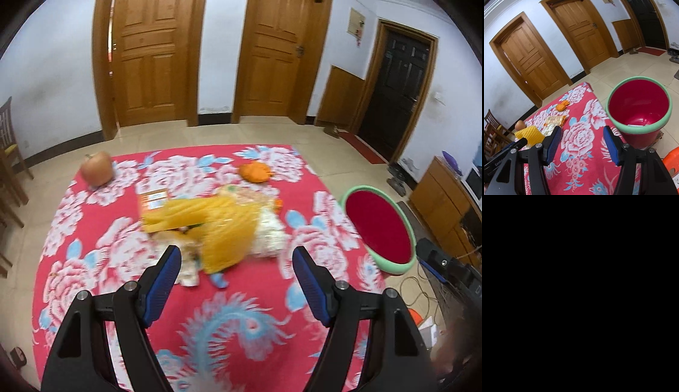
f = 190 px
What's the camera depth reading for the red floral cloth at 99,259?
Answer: The red floral cloth at 99,259 appears at a camera distance of 19.3 cm.
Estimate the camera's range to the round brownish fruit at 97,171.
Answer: From the viewpoint of this photo, the round brownish fruit at 97,171 is 25.9 cm away.
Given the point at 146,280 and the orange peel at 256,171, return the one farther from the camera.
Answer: Of the point at 146,280 and the orange peel at 256,171, the one with the larger depth is the orange peel at 256,171.
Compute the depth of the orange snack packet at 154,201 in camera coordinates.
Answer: From where the picture was taken, the orange snack packet at 154,201 is about 21.5 cm away.
